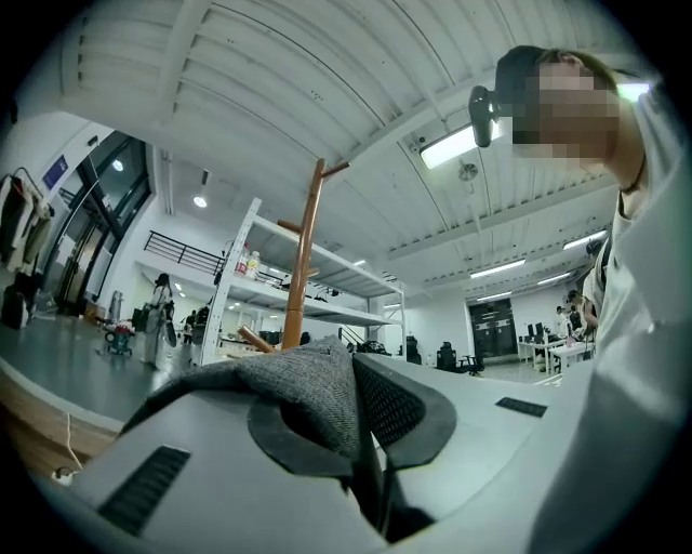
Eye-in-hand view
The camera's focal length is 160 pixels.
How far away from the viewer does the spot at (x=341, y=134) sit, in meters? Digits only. 1.281
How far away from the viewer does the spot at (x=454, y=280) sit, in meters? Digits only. 3.989
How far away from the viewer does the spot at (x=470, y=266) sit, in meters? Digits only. 3.555
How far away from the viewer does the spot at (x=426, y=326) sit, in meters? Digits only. 5.162
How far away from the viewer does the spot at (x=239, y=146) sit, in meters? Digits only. 1.298
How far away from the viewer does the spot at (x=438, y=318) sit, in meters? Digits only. 4.961
